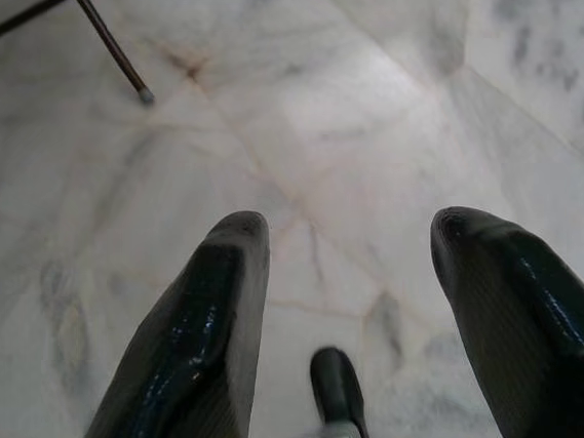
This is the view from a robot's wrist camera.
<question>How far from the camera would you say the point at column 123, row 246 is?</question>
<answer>about 0.818 m</answer>
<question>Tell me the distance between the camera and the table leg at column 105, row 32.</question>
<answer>about 0.781 m</answer>
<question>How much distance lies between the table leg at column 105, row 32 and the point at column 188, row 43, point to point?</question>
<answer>about 0.160 m</answer>
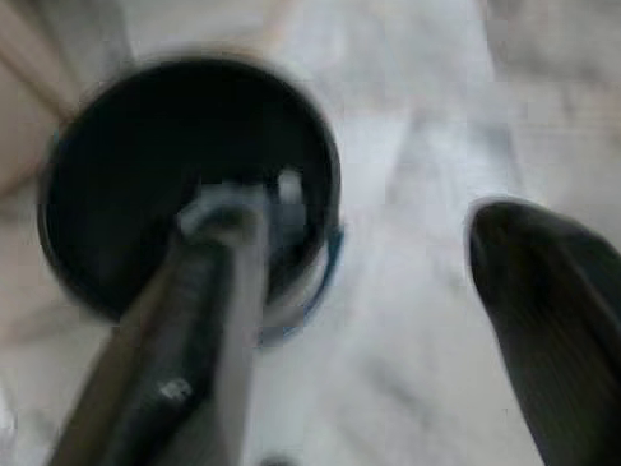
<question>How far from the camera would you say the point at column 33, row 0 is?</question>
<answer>about 0.853 m</answer>
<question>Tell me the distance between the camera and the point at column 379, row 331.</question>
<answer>about 0.693 m</answer>
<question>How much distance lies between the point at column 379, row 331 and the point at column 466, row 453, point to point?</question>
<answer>about 0.181 m</answer>
